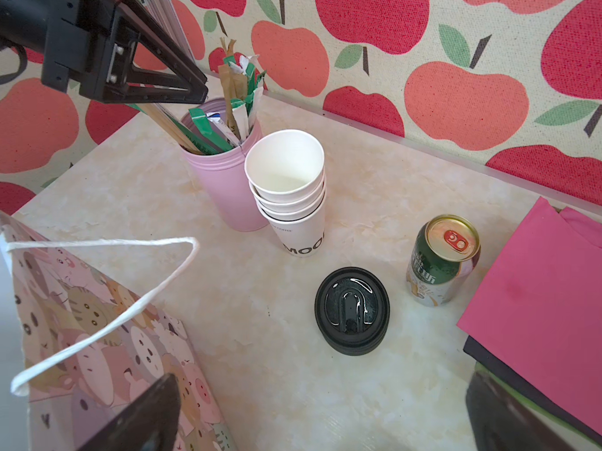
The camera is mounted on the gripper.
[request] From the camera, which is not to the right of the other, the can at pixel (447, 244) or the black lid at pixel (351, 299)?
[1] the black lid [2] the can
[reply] [1] the black lid
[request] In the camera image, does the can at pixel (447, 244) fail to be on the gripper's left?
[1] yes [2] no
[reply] [1] yes
